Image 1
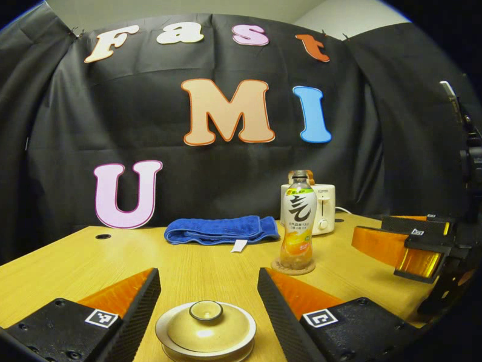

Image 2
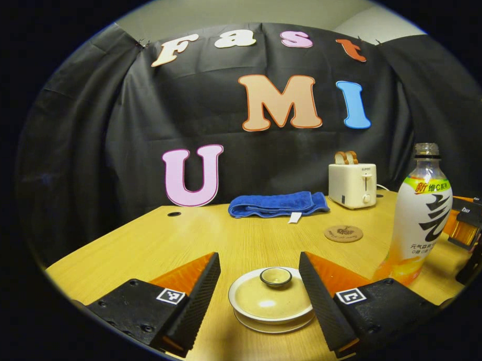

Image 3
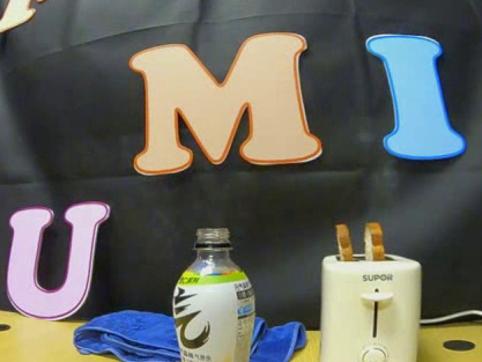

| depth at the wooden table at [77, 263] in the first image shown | 261 mm. |
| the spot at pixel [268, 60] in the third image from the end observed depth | 708 mm. |
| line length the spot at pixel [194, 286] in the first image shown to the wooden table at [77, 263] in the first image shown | 267 mm. |
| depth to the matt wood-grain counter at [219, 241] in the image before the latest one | 340 mm. |
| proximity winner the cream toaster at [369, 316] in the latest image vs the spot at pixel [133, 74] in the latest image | The cream toaster at [369, 316] in the latest image. |
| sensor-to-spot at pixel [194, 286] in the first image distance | 257 mm. |
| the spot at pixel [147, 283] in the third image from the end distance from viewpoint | 103 mm. |
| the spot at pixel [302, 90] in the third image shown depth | 647 mm. |
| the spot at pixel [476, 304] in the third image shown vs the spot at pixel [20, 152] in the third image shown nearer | The spot at pixel [476, 304] in the third image shown. |
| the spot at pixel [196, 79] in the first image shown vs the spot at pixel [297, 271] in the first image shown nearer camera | The spot at pixel [297, 271] in the first image shown. |
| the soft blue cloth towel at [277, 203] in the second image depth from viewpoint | 536 mm. |
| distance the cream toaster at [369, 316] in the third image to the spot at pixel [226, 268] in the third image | 207 mm. |
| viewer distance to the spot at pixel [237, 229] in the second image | 416 mm. |
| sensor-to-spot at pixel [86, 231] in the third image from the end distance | 498 mm. |
